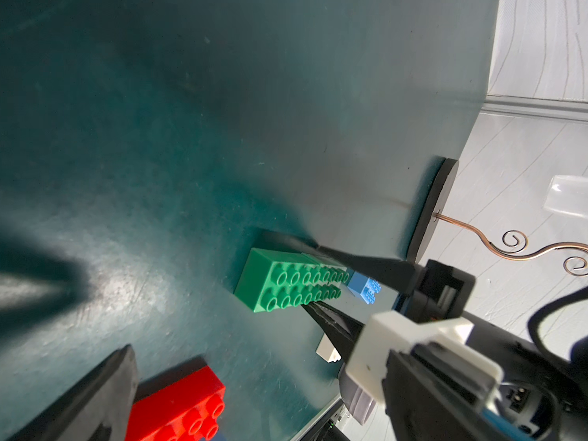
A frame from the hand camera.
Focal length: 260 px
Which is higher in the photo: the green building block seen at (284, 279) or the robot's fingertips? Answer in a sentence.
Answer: The green building block seen at (284, 279) is higher in the photo.
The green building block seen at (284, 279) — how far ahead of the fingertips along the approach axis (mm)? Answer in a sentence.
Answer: Ignoring sideways offset, the green building block seen at (284, 279) is ahead of the fingertips along the gripper's axis by 65 mm.
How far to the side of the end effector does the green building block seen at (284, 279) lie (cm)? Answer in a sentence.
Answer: Laterally, the green building block seen at (284, 279) lies away from the gripper tips by 1.3 cm right.
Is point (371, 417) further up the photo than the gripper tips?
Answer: No.
